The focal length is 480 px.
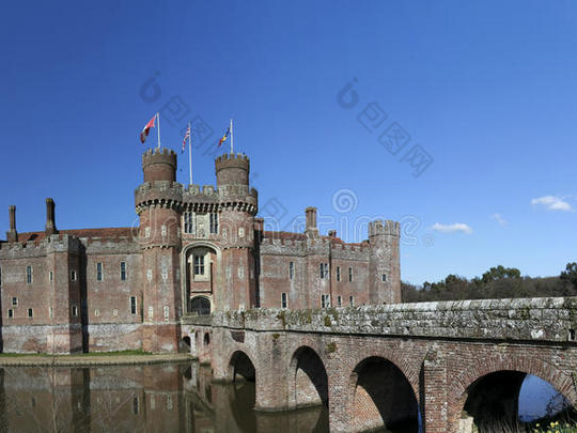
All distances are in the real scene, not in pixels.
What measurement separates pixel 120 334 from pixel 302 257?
19.0 m

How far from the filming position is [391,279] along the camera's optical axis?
51148mm

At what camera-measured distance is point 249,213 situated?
144 ft

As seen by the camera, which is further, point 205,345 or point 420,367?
point 205,345

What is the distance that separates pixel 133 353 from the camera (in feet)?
137

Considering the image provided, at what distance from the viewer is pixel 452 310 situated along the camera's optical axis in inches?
500

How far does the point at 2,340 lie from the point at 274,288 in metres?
26.2

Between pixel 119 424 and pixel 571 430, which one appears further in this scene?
pixel 119 424

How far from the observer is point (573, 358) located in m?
10.2

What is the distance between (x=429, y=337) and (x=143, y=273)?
33780 millimetres

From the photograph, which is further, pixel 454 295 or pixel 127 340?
pixel 454 295

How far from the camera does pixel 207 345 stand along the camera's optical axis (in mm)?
36982

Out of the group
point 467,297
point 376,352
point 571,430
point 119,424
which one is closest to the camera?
point 571,430

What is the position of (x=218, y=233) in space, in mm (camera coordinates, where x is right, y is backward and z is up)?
(-6397, -44200, -1570)

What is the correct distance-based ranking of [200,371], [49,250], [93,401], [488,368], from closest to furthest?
[488,368]
[93,401]
[200,371]
[49,250]

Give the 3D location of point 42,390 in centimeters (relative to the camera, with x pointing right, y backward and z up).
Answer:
(-1453, -2840, -1028)

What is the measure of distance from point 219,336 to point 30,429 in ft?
39.7

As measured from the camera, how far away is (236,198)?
42912mm

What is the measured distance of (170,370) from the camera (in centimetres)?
3436

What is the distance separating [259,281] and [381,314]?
32778mm

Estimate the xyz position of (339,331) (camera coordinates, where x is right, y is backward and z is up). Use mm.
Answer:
(1814, -17369, -4132)

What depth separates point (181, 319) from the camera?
4150 centimetres

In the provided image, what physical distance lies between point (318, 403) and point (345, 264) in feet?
97.5
